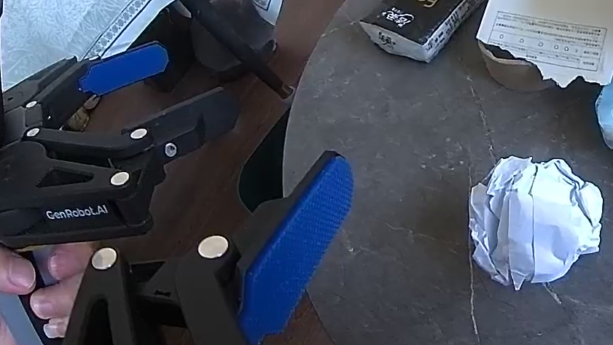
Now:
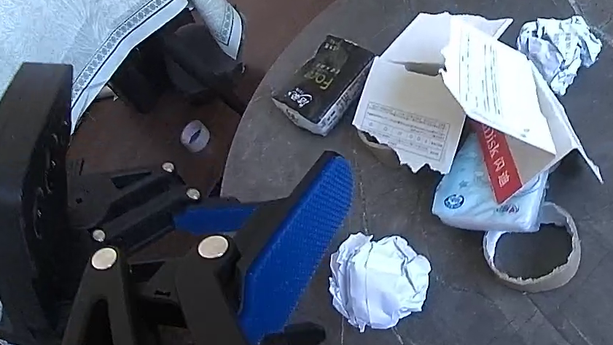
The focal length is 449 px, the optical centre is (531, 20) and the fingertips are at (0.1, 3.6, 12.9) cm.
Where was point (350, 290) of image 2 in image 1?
[505, 231]
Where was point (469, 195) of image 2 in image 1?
out of view
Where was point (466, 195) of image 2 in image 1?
out of view
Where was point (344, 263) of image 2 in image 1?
[498, 194]
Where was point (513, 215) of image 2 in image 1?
out of view
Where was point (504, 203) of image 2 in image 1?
out of view
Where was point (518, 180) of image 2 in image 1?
out of view
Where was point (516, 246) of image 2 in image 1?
out of view
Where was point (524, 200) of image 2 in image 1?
out of view
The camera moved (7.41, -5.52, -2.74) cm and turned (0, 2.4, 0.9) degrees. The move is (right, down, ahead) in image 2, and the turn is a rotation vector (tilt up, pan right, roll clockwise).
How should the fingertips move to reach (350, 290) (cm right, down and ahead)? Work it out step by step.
Match in image 1: (505, 231)
Lens distortion: too large to triangulate
Estimated depth ≈ 17.6 cm
Right of the camera ≈ -8.8 cm
Down from the camera ≈ 13.1 cm
Offset = (right, down, depth) - fingertips = (-8.8, 13.1, 17.6) - (0.1, 3.6, 12.9) = (-8.9, 9.5, 4.7) cm
Is that point where the fingertips would close? no
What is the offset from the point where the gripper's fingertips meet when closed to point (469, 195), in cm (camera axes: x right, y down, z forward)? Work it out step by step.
Match in image 1: out of view, so can't triangulate
Estimated depth ≈ 22.4 cm
Right of the camera ≈ -3.3 cm
Down from the camera ≈ 9.2 cm
Offset = (right, down, depth) - fingertips = (-3.3, 9.2, 22.4) - (0.1, 3.6, 12.9) = (-3.4, 5.6, 9.5) cm
Is that point where the fingertips would close? no
